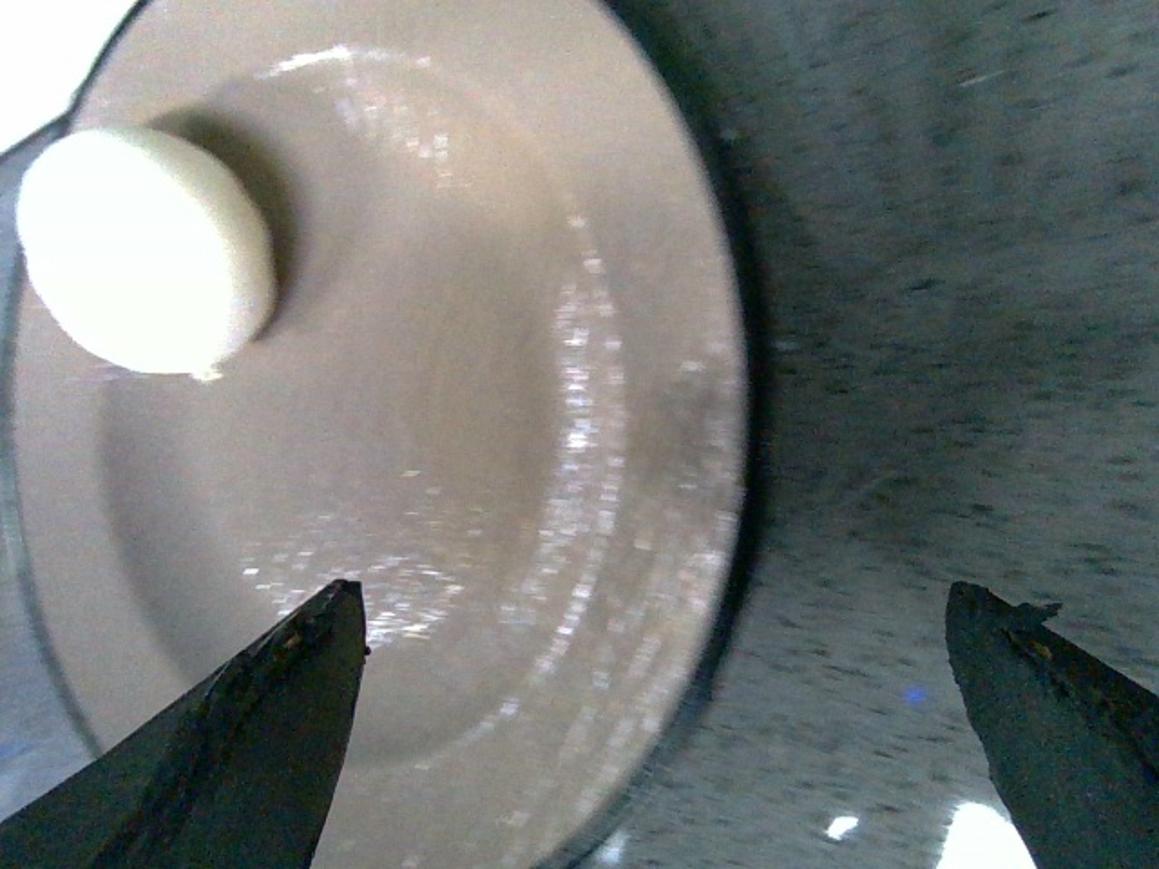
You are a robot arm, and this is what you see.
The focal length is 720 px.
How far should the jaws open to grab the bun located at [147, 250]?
~6cm.

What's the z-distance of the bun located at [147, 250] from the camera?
~17cm.

